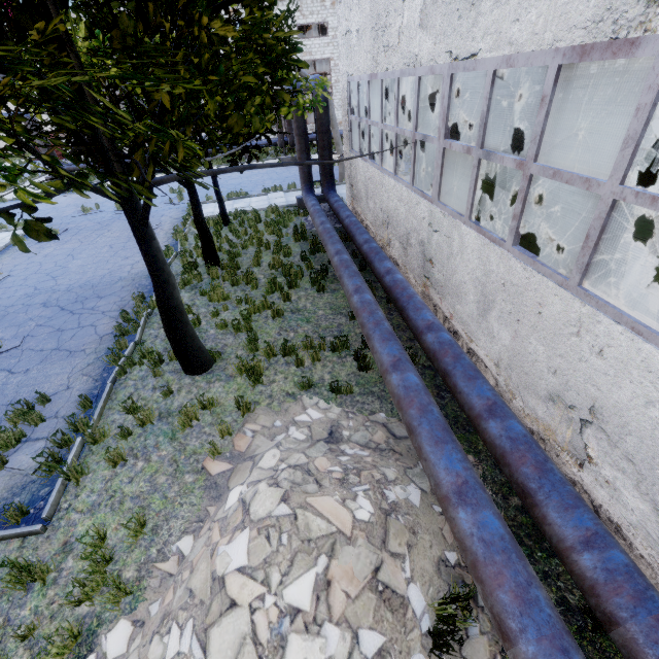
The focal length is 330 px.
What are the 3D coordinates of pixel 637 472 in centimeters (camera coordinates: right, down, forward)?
(350, 162, 373)

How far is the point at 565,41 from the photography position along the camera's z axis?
12.0 feet

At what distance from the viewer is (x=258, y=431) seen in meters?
6.16

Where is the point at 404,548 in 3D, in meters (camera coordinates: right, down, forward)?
(0.89, 2.61, 3.93)

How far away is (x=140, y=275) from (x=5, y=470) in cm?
783

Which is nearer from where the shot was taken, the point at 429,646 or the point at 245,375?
the point at 429,646

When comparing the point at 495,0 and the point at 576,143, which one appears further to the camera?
the point at 576,143

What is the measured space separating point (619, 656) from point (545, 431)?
8.19 feet

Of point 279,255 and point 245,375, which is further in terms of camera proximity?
point 279,255

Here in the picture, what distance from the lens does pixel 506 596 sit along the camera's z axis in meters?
3.00

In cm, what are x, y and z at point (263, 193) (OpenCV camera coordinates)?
(-398, -817, 1973)

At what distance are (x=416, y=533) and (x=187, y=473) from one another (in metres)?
3.82

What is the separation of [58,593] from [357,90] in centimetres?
1447

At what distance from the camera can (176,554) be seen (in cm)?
462

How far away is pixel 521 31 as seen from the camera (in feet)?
13.8

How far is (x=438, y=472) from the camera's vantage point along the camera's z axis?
13.2ft

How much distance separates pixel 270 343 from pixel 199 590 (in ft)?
17.1

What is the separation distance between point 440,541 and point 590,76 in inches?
487

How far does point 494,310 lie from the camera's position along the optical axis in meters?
5.84

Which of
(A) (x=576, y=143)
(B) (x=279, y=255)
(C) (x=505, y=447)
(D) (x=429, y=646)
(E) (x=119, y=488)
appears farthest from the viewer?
(A) (x=576, y=143)

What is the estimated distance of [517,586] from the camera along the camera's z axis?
302cm

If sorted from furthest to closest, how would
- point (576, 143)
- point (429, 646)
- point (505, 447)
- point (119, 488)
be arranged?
point (576, 143) → point (119, 488) → point (505, 447) → point (429, 646)

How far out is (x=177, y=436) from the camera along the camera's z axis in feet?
20.6
